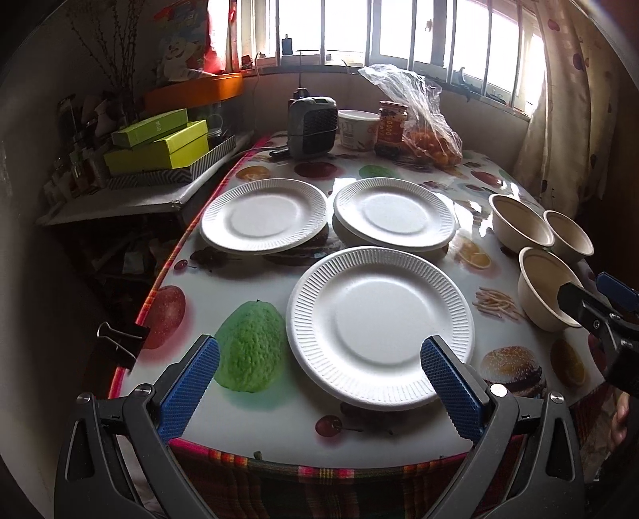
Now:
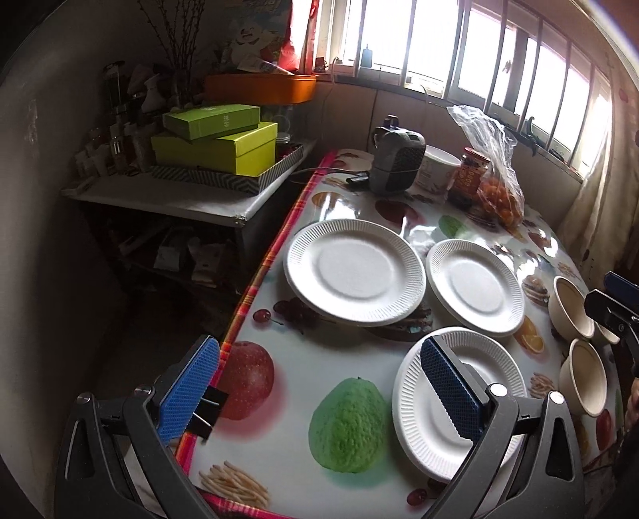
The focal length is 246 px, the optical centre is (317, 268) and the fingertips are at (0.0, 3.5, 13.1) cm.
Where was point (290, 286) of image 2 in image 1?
[202, 238]
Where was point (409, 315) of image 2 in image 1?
[308, 241]
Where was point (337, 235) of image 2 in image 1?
[250, 194]
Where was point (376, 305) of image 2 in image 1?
[277, 238]
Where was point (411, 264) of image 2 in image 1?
[316, 203]
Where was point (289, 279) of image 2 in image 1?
[202, 233]
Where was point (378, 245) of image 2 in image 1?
[287, 194]
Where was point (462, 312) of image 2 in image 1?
[375, 235]
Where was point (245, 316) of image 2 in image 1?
[168, 268]
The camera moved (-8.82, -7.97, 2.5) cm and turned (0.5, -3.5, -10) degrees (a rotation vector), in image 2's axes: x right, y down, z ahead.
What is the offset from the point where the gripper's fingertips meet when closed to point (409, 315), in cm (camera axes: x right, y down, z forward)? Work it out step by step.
Match in image 1: (308, 241)
Lens distortion: too large to triangulate
Depth by eye: about 25.2 cm
Right of the camera: about 10.0 cm
Down from the camera: about 5.1 cm
From the fingertips = (right, down, depth) - fingertips = (10.0, 5.1, 25.2) - (0.0, 3.5, 13.1) = (10.0, 1.6, 12.1) cm
If I closed now, would that point be between the fingertips? no
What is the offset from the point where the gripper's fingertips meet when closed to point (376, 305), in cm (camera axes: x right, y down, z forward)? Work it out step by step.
Match in image 1: (277, 238)
Lens distortion: small
With the camera's turn undone = (277, 238) rotated by (-0.5, 3.5, 10) degrees = (298, 235)
Shift in x = 298 - 376 = -78 px
Pixels from centre = 298 - 317 = -19 px
Depth = (focal length * move right - pixels from centre * move ahead) / shift = (246 * (-8.82) - (-19) * 2.5) / (-78) = (-2169.72 - (-47.5)) / (-78) = -2122.22 / (-78) = 27.2 cm
Right of the camera: about 6.7 cm
Down from the camera: about 4.2 cm
From the fingertips = (right, down, depth) - fingertips = (6.7, 4.2, 27.2) - (0.0, 3.5, 13.1) = (6.7, 0.7, 14.1) cm
If I closed now, would that point be between the fingertips? no
